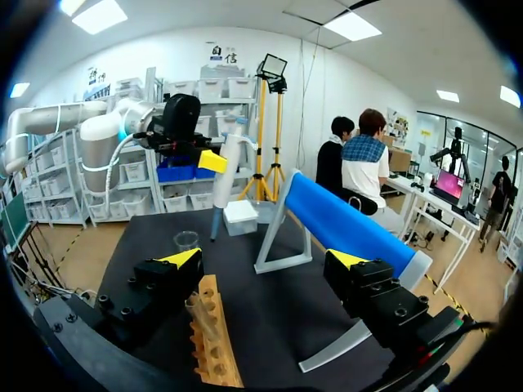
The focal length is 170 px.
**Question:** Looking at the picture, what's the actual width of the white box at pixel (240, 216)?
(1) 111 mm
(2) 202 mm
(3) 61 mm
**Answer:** 1

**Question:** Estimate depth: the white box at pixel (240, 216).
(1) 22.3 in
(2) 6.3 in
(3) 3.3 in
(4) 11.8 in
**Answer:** 1

